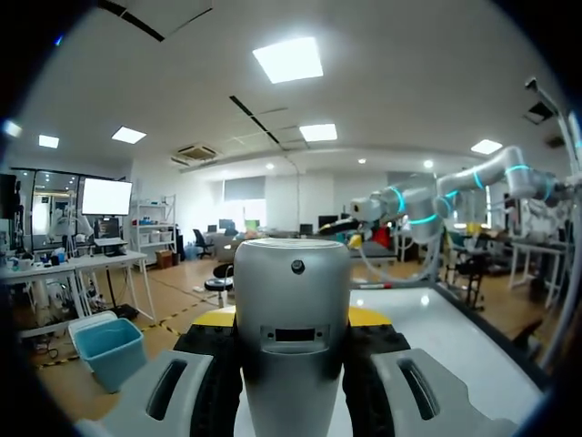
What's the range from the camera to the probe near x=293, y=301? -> 0.2 feet
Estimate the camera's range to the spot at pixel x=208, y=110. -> 7.1 feet
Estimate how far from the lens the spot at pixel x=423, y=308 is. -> 1.6 feet
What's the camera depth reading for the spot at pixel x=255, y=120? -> 8.8 feet
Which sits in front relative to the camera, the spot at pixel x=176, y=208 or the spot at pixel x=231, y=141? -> the spot at pixel x=231, y=141
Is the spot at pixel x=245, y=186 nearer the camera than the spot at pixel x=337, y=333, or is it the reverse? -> the spot at pixel x=337, y=333
